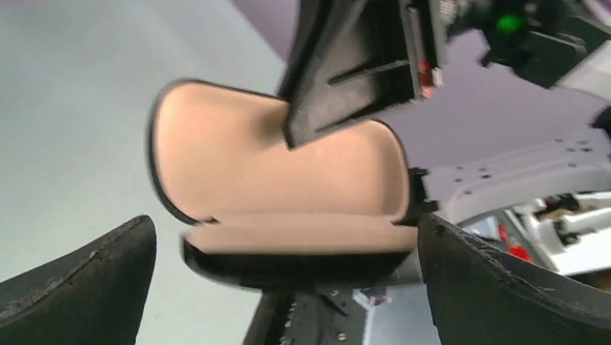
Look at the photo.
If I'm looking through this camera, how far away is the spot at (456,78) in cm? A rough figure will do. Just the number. 76
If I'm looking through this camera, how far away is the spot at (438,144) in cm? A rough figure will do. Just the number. 84
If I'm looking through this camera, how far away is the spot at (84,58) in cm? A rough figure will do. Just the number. 43
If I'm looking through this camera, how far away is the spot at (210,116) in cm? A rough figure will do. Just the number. 18
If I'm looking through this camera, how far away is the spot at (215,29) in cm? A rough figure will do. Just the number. 64
